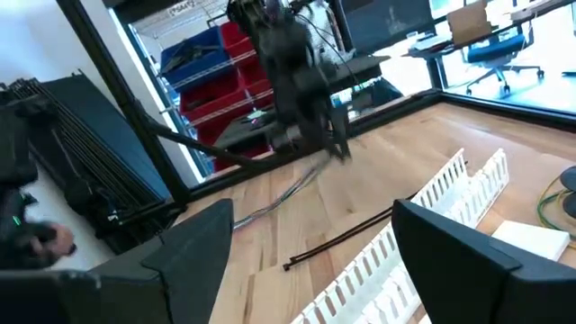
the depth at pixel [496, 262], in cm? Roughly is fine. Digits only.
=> 6
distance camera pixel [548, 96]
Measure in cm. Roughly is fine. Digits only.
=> 233
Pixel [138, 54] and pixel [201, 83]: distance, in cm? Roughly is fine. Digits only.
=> 102
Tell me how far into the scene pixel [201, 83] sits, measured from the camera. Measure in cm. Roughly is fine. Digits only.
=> 238
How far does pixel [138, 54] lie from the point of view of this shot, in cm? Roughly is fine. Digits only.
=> 288
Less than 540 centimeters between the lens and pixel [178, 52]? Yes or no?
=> Yes
